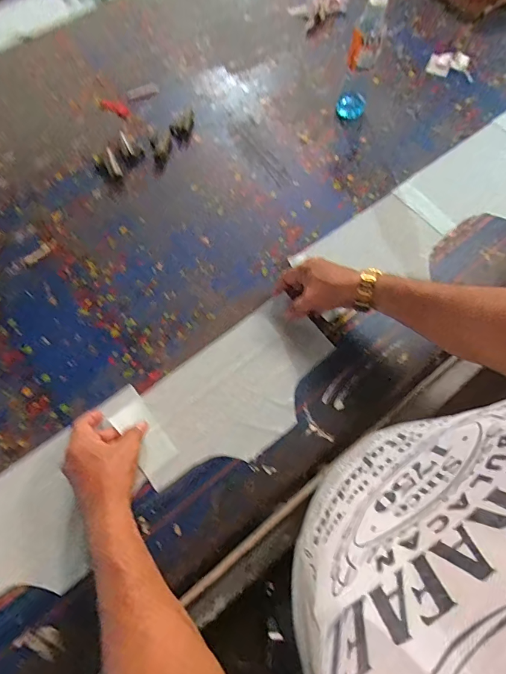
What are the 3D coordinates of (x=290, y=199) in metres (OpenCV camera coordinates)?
(0.068, -0.250, 0.683)

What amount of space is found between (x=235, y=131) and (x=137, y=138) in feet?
0.646

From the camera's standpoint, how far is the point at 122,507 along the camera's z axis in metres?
0.404

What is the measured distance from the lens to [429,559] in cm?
21.3

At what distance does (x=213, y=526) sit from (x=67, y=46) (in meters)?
1.050

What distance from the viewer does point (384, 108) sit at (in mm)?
761

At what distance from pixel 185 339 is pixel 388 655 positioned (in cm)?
45.6

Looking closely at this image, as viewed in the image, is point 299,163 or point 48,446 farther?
point 299,163

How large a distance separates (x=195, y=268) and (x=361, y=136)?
0.436 m

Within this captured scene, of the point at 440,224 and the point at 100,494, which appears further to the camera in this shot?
the point at 440,224

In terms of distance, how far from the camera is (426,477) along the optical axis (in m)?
0.279

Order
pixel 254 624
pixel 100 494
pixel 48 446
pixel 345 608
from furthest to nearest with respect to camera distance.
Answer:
pixel 48 446 > pixel 254 624 > pixel 100 494 > pixel 345 608

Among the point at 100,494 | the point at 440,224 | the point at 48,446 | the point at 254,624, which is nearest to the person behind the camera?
the point at 100,494

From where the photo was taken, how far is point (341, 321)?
588mm

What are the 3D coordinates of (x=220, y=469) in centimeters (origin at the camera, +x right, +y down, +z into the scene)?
(-4.4, 18.0, 51.0)

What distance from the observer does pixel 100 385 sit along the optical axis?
55.0cm

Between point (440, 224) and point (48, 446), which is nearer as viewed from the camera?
point (48, 446)

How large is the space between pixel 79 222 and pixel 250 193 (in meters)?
0.311

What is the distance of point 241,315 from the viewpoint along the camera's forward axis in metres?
0.580

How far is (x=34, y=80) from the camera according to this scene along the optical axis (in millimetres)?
822

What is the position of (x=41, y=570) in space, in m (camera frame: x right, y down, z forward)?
(-0.257, 0.285, 0.458)

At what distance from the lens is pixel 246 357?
55.3 cm

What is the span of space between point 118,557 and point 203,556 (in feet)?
0.501
